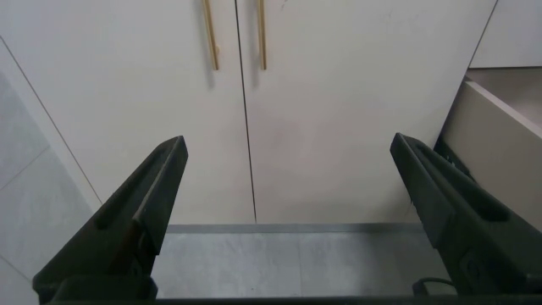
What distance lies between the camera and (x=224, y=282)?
0.74 meters

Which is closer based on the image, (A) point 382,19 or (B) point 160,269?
(A) point 382,19

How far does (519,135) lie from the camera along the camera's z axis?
16.40 inches

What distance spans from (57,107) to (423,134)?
0.75m

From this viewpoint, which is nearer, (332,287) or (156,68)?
(156,68)

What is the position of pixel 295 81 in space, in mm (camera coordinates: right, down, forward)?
(46, -137, 506)

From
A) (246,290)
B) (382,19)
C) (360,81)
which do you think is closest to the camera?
(382,19)

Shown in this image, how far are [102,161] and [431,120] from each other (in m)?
0.72

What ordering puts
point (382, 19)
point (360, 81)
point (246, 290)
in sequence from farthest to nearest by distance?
point (246, 290) → point (360, 81) → point (382, 19)

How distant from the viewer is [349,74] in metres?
0.50

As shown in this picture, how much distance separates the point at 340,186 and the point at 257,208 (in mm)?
221

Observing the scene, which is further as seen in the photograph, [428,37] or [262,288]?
[262,288]

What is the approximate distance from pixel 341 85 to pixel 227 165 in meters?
0.30

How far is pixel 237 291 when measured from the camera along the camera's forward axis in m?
0.72

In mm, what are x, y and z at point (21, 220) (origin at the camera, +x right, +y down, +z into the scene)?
(-493, 127, 535)

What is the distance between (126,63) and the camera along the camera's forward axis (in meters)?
0.48

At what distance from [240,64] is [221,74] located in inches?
1.58

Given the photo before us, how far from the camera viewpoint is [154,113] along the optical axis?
54.2cm

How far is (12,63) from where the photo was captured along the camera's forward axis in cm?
47.8

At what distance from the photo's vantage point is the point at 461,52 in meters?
0.48

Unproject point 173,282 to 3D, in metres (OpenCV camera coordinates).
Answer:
(-0.266, 0.343, 0.744)

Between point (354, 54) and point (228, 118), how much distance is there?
10.32 inches

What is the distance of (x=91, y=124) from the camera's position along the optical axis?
0.56 meters
